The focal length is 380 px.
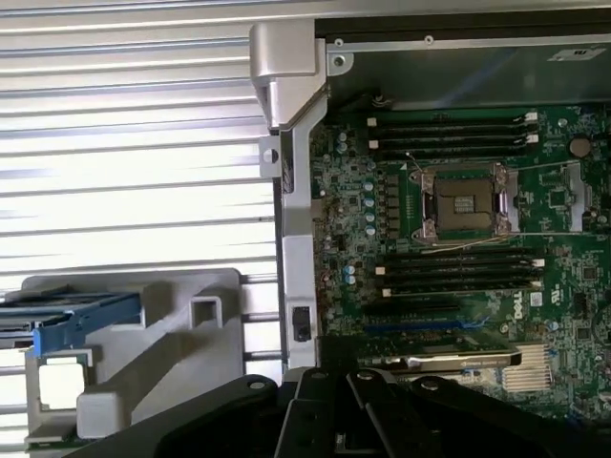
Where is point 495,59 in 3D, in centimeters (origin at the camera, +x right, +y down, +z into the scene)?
(12.2, -11.1, 23.8)

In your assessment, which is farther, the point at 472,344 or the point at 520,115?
the point at 520,115

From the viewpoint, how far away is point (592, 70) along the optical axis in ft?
0.912

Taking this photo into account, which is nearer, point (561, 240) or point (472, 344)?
point (472, 344)

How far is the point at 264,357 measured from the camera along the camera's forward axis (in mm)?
379

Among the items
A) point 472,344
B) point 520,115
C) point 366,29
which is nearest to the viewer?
point 366,29

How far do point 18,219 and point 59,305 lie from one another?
0.160 metres

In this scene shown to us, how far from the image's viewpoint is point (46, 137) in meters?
0.376

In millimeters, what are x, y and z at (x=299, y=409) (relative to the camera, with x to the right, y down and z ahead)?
(-1, 41, 87)

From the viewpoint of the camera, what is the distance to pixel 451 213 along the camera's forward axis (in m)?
0.359

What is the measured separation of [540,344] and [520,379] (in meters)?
0.038

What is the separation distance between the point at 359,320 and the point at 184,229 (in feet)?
0.637

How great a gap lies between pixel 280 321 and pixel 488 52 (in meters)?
0.281

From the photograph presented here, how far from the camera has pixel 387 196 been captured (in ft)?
1.171

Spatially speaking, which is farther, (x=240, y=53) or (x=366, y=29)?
(x=240, y=53)

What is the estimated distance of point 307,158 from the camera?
224mm

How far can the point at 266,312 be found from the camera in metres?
0.378

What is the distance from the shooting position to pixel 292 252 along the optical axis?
0.683 feet

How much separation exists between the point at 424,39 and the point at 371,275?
0.212 metres

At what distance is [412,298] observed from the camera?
0.358 metres

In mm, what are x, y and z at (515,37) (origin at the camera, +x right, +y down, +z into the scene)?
(118, -110, 208)

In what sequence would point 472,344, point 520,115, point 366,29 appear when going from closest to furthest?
point 366,29 < point 472,344 < point 520,115

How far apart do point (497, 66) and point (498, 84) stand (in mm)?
51
